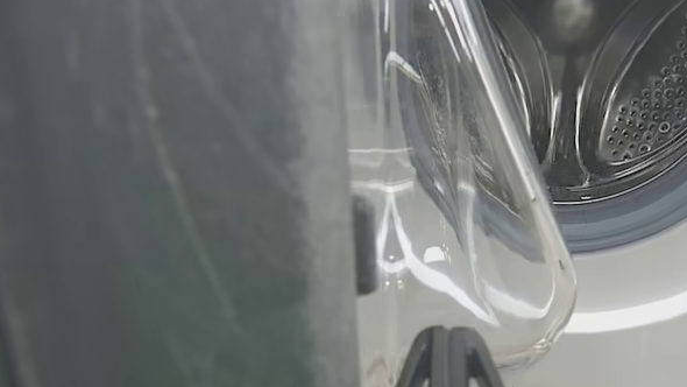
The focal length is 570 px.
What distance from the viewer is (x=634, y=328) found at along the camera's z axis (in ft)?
1.62

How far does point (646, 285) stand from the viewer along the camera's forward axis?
49.5cm

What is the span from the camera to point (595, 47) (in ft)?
2.40

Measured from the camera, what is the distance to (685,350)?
0.48 metres

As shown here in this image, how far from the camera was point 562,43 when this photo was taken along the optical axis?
0.74 m

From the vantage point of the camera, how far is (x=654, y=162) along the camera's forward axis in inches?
19.14

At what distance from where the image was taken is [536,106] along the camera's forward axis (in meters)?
0.78
